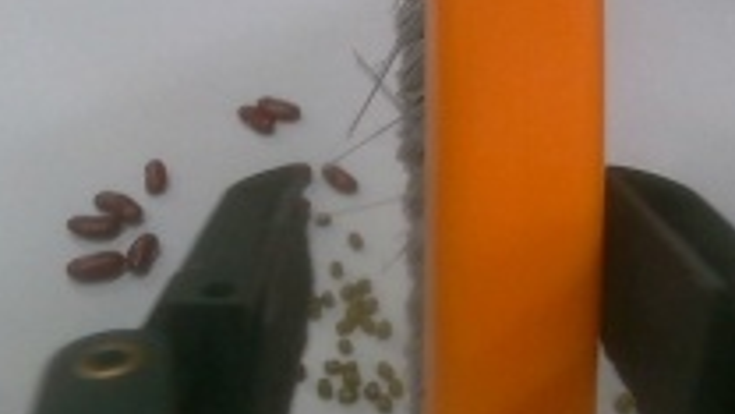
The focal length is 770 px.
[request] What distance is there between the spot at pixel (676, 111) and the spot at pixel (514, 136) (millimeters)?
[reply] 278 mm.
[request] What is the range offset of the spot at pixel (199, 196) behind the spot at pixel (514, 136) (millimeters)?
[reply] 175 mm.
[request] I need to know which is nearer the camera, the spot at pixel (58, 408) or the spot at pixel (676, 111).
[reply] The spot at pixel (58, 408).
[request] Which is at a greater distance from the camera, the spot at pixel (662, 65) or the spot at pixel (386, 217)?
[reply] The spot at pixel (662, 65).
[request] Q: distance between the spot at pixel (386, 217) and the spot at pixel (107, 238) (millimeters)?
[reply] 92 mm.
